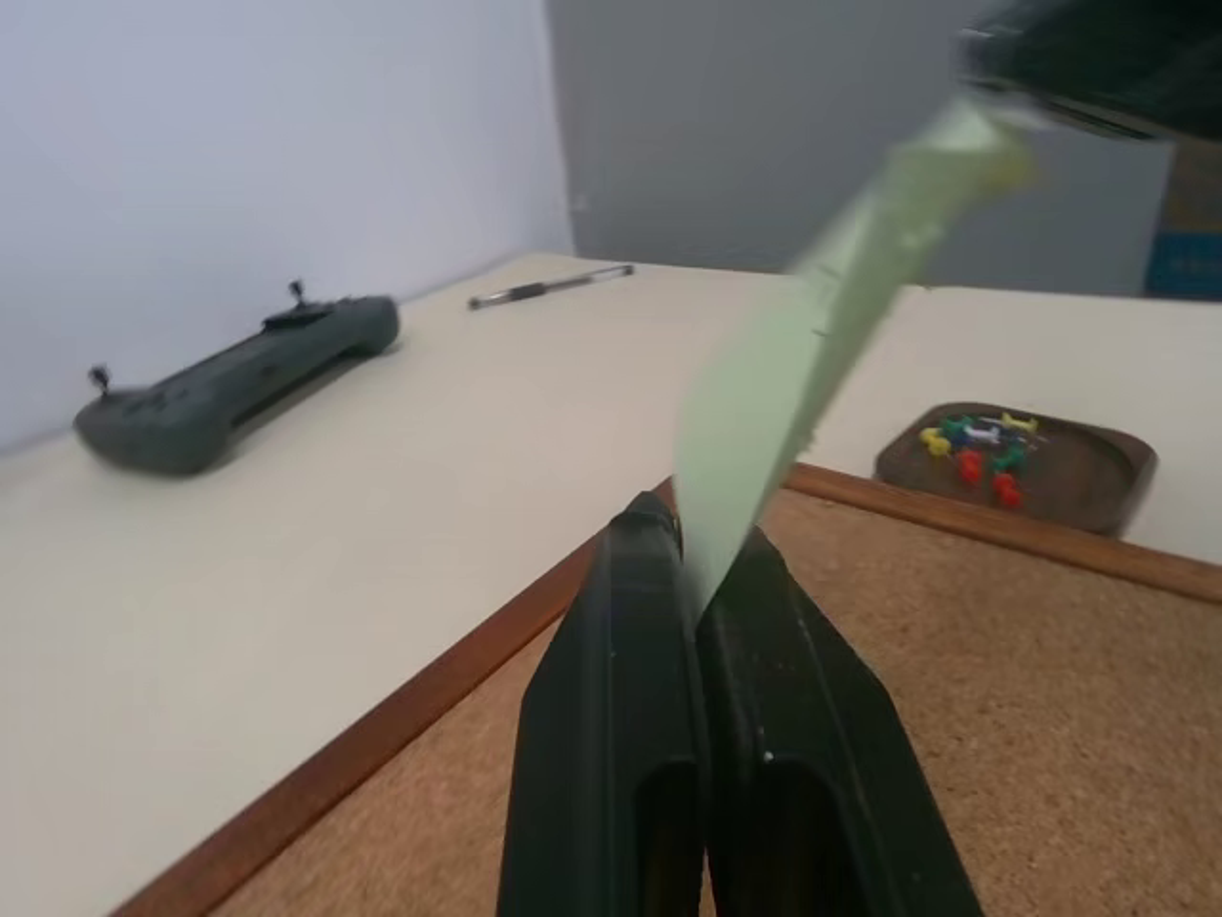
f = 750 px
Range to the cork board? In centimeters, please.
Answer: Approx. 18.5 cm
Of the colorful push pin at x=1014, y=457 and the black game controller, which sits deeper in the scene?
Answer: The black game controller
